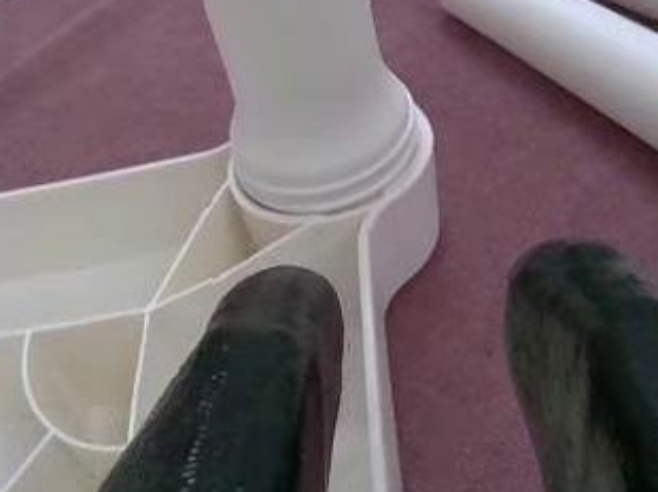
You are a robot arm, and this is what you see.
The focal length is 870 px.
Kindly provide the distance between pixel (652, 215) and pixel (7, 117). Report lengths in centimeters. Round it. -> About 26 cm.
What's the distance from my viewpoint to pixel (423, 302) (centimeters)? Round it. -> About 25 cm.
Which one is closer to the lens, pixel (652, 215) or pixel (402, 20), in this image? -> Pixel (652, 215).
Pixel (336, 128) closer than 9 cm to the lens? -> Nope.
So how far is pixel (423, 302) from pixel (412, 448) (centimeters)? Round it. -> About 5 cm.
Let me know the depth of pixel (7, 117). Report lengths in centimeters. Round it. -> About 37 cm.
Which is closer to where the photo was taken from, pixel (412, 448) or pixel (298, 382)? -> Pixel (298, 382).
